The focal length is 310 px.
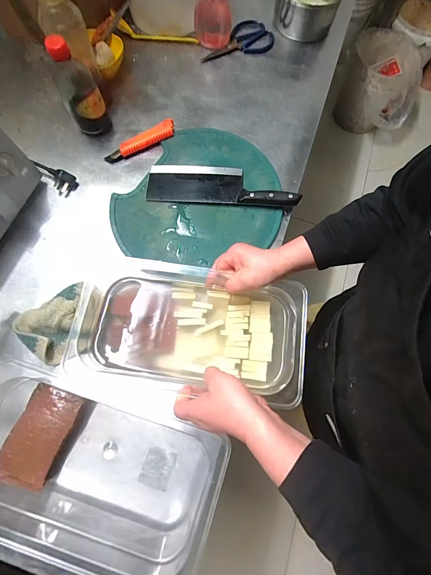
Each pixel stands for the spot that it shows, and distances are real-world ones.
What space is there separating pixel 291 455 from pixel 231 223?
0.387 metres

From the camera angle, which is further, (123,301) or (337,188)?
(337,188)

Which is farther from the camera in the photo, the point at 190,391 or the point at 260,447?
the point at 190,391

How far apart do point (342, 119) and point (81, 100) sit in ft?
4.659

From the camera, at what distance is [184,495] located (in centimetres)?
48.2

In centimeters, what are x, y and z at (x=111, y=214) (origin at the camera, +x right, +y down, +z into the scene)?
(-19.2, -14.1, 57.9)

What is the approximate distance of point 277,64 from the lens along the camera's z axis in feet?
2.180

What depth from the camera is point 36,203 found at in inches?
24.60

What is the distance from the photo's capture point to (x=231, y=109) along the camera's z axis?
2.100ft

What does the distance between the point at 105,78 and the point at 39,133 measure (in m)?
0.177

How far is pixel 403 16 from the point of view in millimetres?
1237

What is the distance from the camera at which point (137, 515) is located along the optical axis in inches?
18.63

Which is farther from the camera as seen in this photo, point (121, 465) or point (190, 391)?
point (121, 465)

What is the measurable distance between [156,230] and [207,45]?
0.499 meters

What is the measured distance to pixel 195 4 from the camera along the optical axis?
2.072ft

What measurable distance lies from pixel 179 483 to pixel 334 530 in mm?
263

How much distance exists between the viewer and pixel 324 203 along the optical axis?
1511 mm

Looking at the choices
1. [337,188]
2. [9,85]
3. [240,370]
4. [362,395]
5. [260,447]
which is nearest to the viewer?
[362,395]

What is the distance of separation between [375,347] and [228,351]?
0.815ft

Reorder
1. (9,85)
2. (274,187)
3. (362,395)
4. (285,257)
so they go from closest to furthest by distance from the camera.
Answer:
1. (362,395)
2. (285,257)
3. (274,187)
4. (9,85)

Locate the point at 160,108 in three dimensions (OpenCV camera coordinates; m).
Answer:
(-0.119, -0.395, 0.645)

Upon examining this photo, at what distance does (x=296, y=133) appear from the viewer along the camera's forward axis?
62.7 centimetres

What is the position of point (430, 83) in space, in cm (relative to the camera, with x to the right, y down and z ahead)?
(118.2, -111.8, 148.2)
